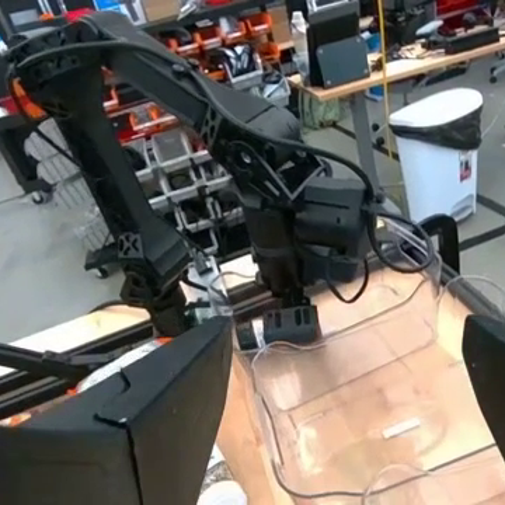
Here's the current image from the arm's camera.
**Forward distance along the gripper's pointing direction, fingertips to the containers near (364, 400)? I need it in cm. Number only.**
31.4

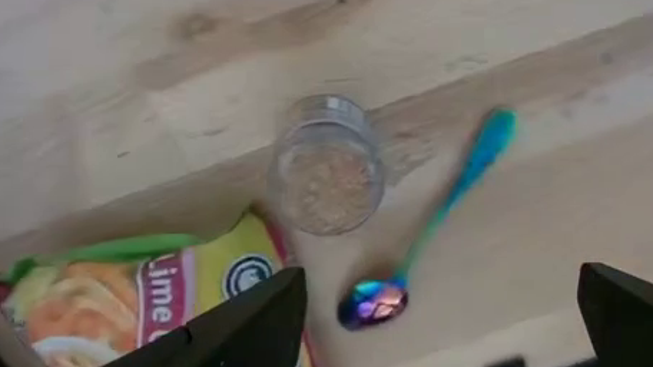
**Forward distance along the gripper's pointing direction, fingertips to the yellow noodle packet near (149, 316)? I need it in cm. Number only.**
6.1

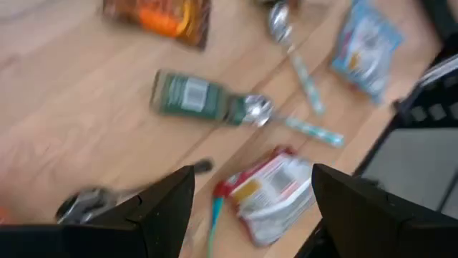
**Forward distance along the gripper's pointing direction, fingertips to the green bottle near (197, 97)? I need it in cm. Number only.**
15.2

